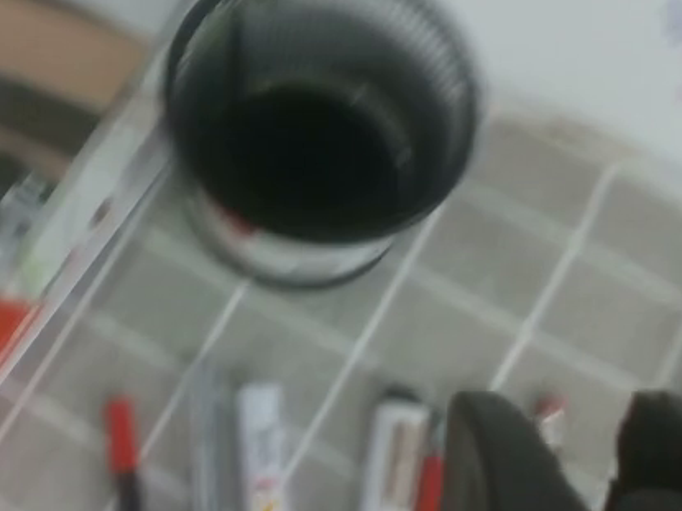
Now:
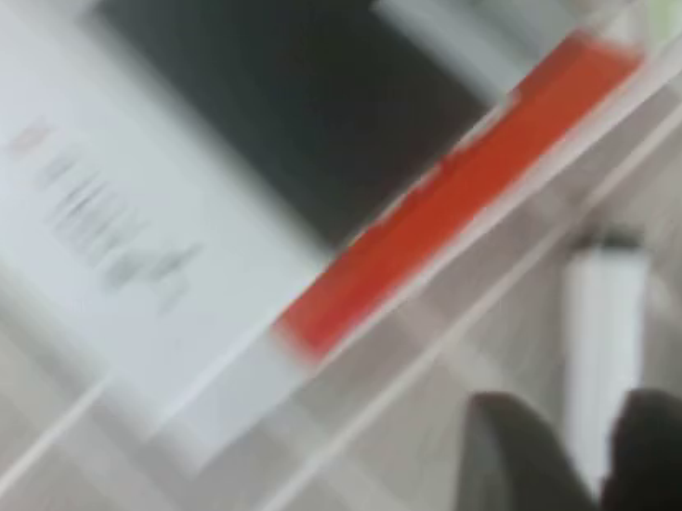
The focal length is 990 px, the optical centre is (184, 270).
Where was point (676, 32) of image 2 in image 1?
[44, 285]
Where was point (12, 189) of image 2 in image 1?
out of view
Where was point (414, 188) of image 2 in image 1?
out of view
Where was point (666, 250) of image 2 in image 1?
[79, 404]
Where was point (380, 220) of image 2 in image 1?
out of view
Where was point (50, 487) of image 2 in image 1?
out of view
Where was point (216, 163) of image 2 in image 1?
out of view
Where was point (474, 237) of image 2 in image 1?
out of view
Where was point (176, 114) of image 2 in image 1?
out of view
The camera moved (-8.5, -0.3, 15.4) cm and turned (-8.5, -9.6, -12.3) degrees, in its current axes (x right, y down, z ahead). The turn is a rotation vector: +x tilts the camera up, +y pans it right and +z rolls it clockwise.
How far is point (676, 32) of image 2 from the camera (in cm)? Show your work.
Match in image 1: (44, 285)
Lens distortion: small
Without the rotation = (44, 285) rotated by (8.5, 9.6, 12.3) degrees = (225, 126)
Shift in x = 225 - 676 = -451 px
Pixels from centre = 225 - 184 = 41 px
Depth = (focal length * move right - pixels from centre * move ahead) / shift = (990 * (-8.5) - 41 * 15.4) / (-451) = (-8415 - 631.4) / (-451) = -9046.4 / (-451) = 20.1 cm
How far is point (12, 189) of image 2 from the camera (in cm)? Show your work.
Match in image 1: out of view, so can't triangulate
Depth by eye: about 22.4 cm
